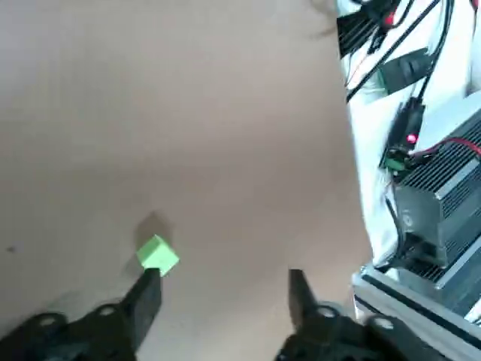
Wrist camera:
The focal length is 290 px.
> Is the green cube on the left or right of the gripper as seen in the photo? Tell me briefly.
Left, I think.
> How far forward along the gripper's pointing direction does the green cube sit relative to the gripper's fingertips? Roughly is fine. Tell me briefly.
About 4 cm.
